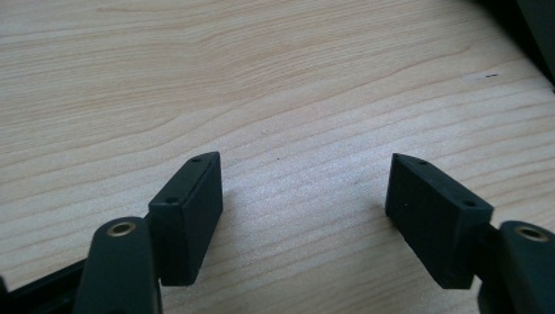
Estimate how far from the lens the surface at (272, 152) is. Report lengths in centimeters. Use a full sentence. Answer: As far as I can tell, the surface at (272, 152) is 12.0 centimetres from the camera.
Who is nearer to the camera, the surface at (372, 208) or the surface at (452, 46)? Use a full sentence. Answer: Comparing the surface at (372, 208) with the surface at (452, 46), the nearer to the camera is the surface at (372, 208).
How far off is the surface at (134, 80) from whoever took this picture? Report lengths in centimeters. Use a full sentence. Answer: Seen from the camera, the surface at (134, 80) lies at a depth of 14.0 centimetres.
For this image, determine the depth of the surface at (125, 136). Report lengths in centimeters. Use a full sentence. Answer: The camera's distance to the surface at (125, 136) comes out to 12.4 centimetres.
camera to the surface at (143, 144) distance pls
Report lengths in centimeters. Tell me briefly. Answer: The surface at (143, 144) is at a depth of 12.2 centimetres.
What's the depth of the surface at (427, 107) in this frame? Report lengths in centimeters. Use a full sentence. Answer: Along the camera's viewing axis, the surface at (427, 107) is 13.2 centimetres out.
